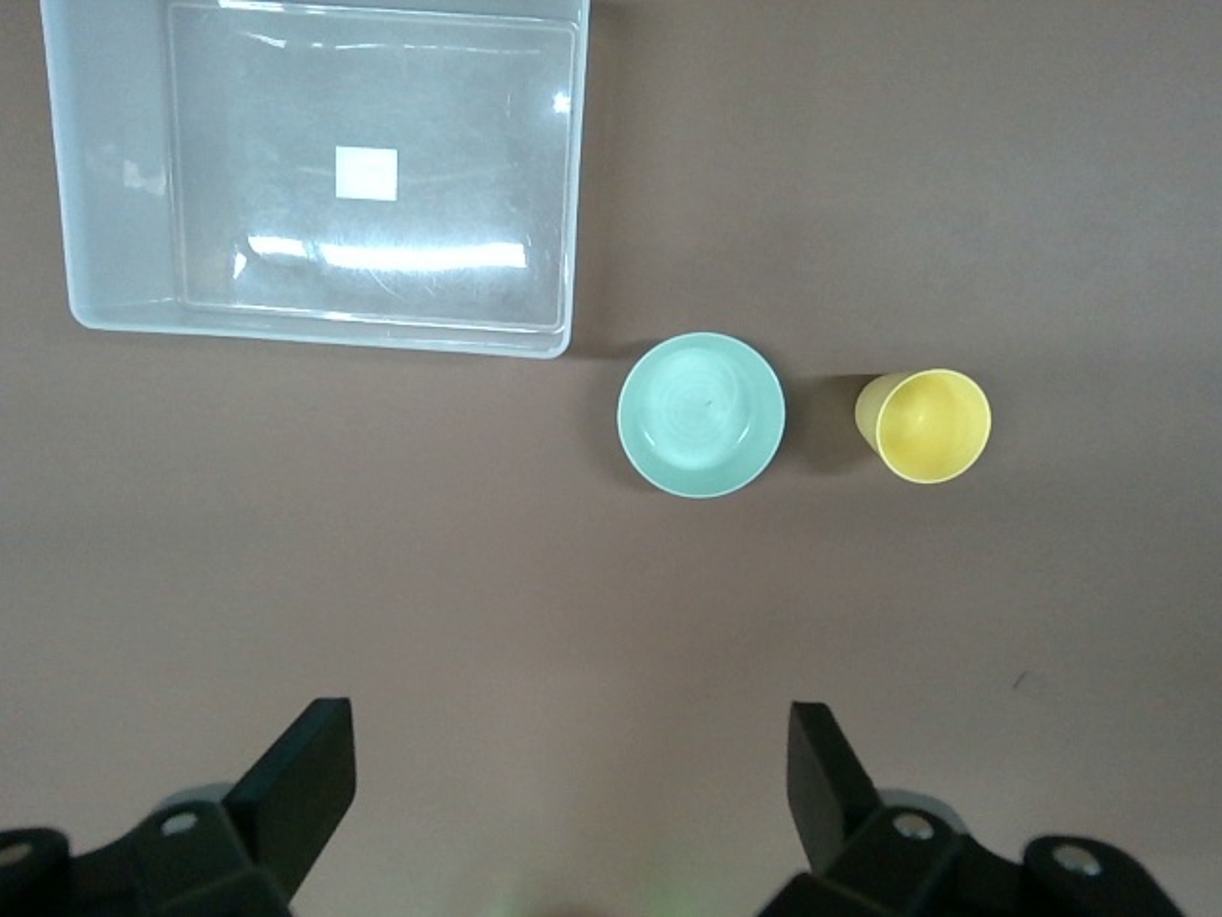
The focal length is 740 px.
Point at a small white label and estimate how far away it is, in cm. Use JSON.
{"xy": [367, 172], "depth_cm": 54.1}
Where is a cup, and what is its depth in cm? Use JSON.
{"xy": [927, 421], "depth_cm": 56.1}
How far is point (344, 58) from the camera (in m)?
0.52
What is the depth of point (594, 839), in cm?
65.9
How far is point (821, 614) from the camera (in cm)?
60.9
